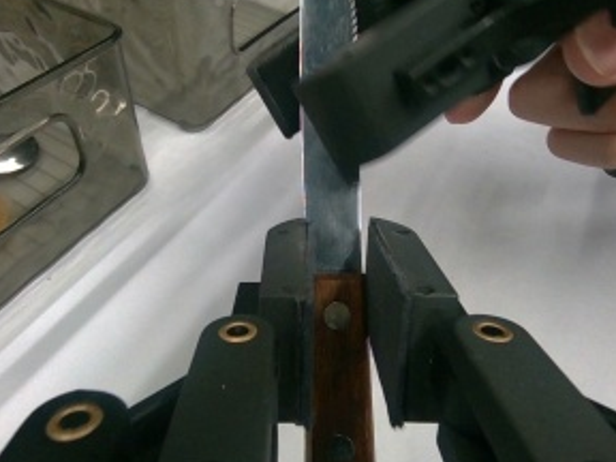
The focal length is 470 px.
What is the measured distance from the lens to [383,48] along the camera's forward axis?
0.269 feet

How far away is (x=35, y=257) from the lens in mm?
179

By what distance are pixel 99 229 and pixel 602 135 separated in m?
0.204

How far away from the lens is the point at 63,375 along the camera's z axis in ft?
0.534

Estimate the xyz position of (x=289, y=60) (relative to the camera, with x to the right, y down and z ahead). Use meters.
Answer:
(-0.005, -0.046, 0.125)

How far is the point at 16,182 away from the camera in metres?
0.203

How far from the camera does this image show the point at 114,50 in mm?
169

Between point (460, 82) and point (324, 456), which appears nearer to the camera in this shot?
point (324, 456)

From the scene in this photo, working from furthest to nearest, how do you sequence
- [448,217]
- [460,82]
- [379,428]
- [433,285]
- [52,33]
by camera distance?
[448,217] > [52,33] > [379,428] > [460,82] > [433,285]

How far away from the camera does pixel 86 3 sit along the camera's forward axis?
8.64 inches

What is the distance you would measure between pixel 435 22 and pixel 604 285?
0.171 meters

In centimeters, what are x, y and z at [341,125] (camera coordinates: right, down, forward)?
(0.6, -2.0, 8.7)

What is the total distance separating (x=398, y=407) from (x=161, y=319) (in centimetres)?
12.5

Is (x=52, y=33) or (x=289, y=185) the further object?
(x=289, y=185)

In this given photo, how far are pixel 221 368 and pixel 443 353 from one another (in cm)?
3.5

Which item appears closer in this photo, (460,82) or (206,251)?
(460,82)

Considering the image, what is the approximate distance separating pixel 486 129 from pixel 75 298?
0.236 m

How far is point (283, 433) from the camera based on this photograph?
158 millimetres

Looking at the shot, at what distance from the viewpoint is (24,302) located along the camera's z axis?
0.585ft

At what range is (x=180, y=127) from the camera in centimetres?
25.4

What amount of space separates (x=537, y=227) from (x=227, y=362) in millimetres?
210

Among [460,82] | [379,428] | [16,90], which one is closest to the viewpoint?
[460,82]

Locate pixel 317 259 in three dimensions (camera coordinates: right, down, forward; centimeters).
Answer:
(0.2, 0.6, 9.5)
